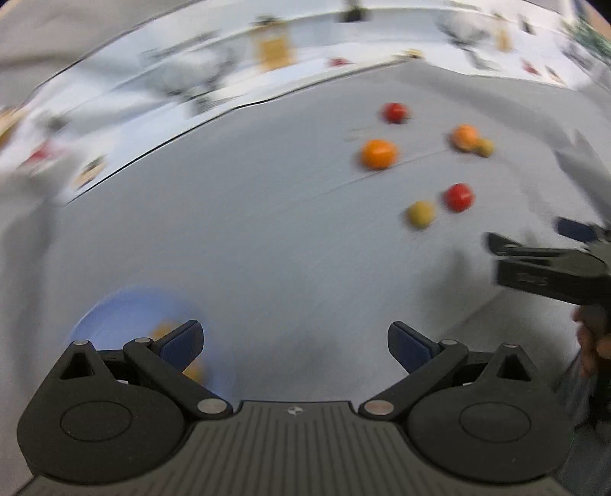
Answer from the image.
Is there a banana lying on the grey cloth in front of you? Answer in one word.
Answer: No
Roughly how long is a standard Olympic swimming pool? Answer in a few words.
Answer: About 50 metres.
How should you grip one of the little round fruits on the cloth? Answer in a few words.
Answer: Gently, without squeezing hard.
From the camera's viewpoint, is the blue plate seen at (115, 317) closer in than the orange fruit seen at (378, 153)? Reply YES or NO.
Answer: YES
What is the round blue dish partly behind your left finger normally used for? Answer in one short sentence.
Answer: It is normally used for holding or serving food.
